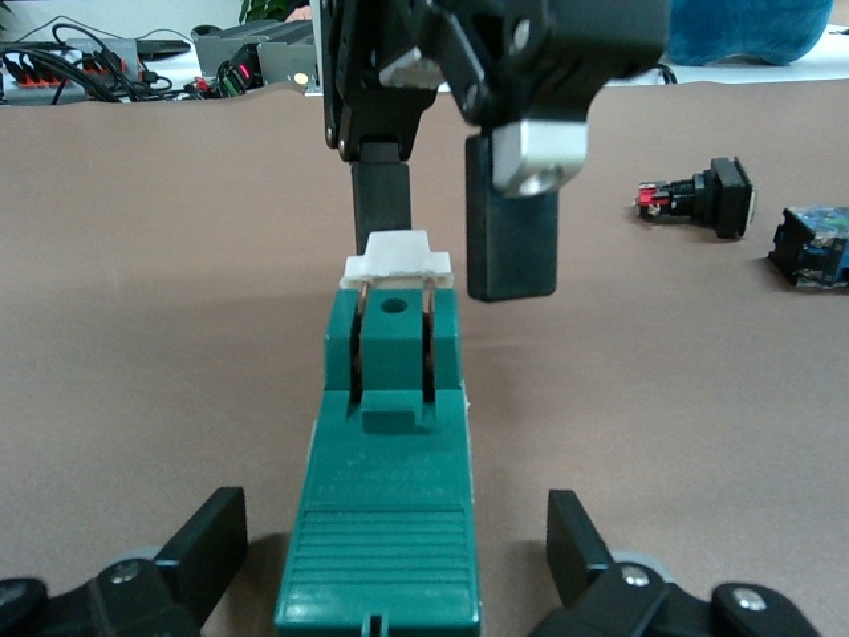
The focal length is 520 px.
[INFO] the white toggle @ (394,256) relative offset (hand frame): 0.002 metres to the left, then 0.084 metres up, then 0.028 metres forward.
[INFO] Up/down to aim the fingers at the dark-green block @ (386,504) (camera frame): Up.
